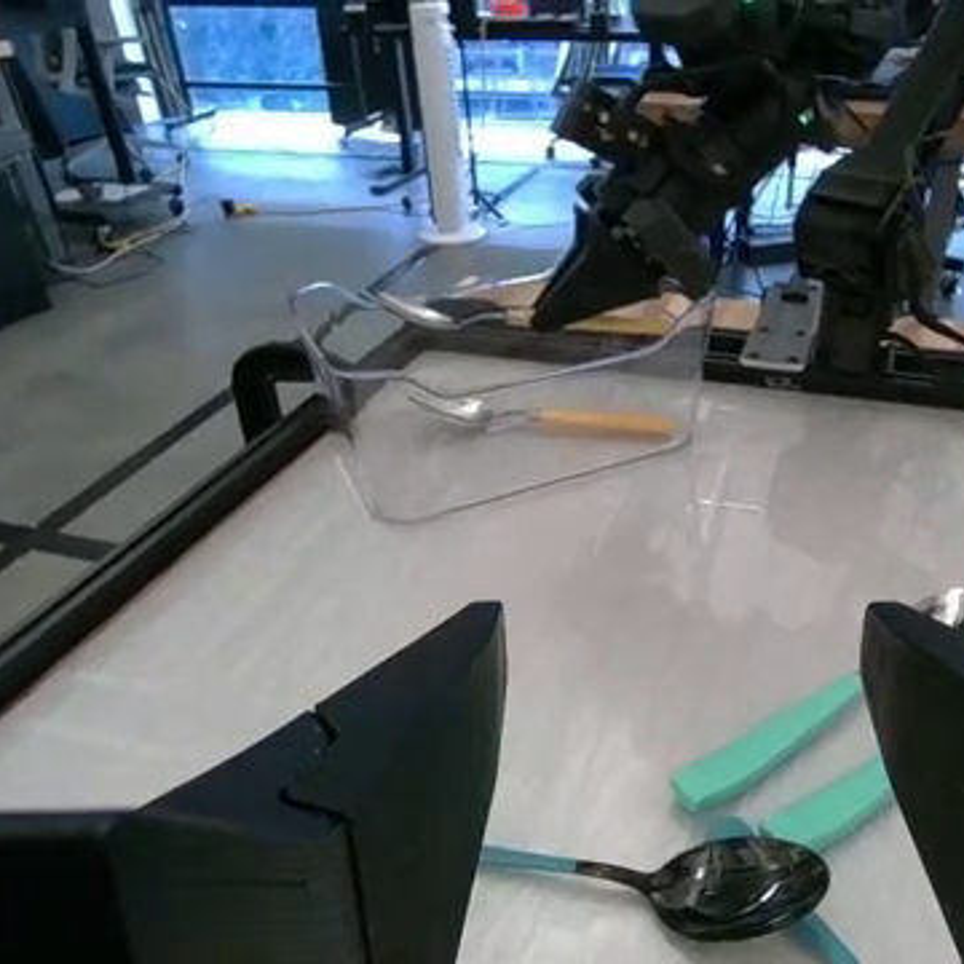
Can you tell me the distance from the gripper's fingers to the spoon near <743, 885>, in mm? 228 millimetres.
